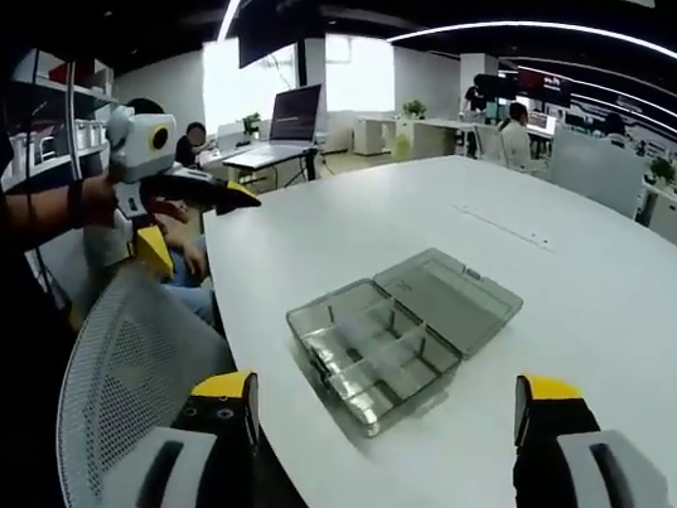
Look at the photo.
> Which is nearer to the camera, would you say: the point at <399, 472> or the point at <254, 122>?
the point at <399, 472>
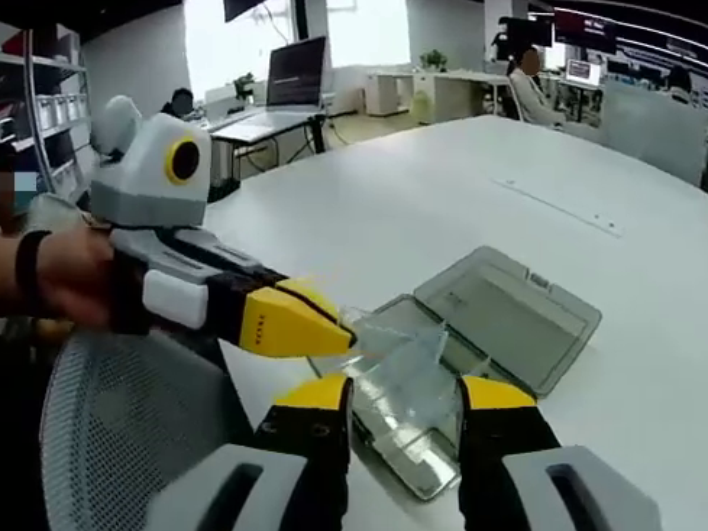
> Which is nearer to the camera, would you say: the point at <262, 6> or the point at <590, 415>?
the point at <590, 415>
